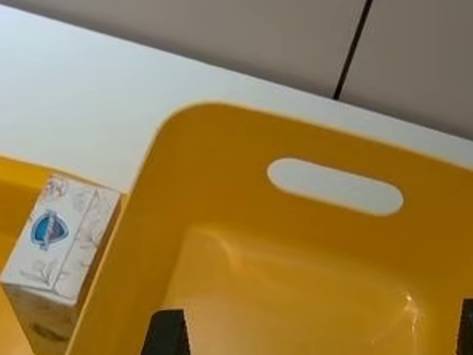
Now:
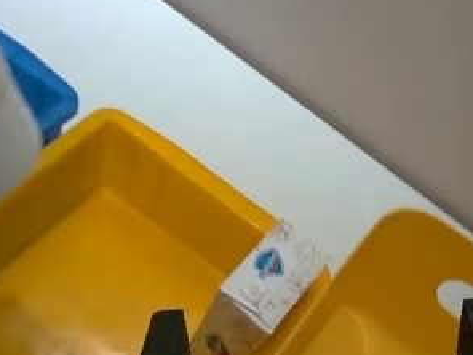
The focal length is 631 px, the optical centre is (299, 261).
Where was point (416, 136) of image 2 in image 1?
[209, 12]
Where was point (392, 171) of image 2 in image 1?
[206, 59]
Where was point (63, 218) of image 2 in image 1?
out of view
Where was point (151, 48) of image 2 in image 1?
out of view
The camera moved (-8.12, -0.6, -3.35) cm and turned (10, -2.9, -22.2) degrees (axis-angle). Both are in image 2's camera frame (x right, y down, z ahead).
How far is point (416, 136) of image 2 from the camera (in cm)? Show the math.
Same point in image 1: (209, 12)
Lens distortion: small
With the camera's turn undone = (209, 12) rotated by (-10, 2.9, 22.2) degrees = (319, 122)
Disparity in x = 319 - 416 = -97 px
Pixels from centre = 319 - 299 = 20 px
Depth = (focal length × move right - pixels from centre × move ahead) / disparity = (631 × (-8.12) - 20 × (-3.35)) / (-97) = (-5123.72 - (-67)) / (-97) = -5056.72 / (-97) = 52.1 cm
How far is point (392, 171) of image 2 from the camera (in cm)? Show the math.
Same point in image 1: (206, 59)
Lens distortion: small
With the camera's turn undone = (206, 59) rotated by (-10, 2.9, 22.2) degrees = (300, 160)
Disparity in x = 300 - 392 = -92 px
Pixels from centre = 300 - 299 = 1 px
Depth = (focal length × move right - pixels from centre × move ahead) / disparity = (631 × (-8.12) - 1 × (-3.35)) / (-92) = (-5123.72 - (-3.35)) / (-92) = -5120.37 / (-92) = 55.7 cm
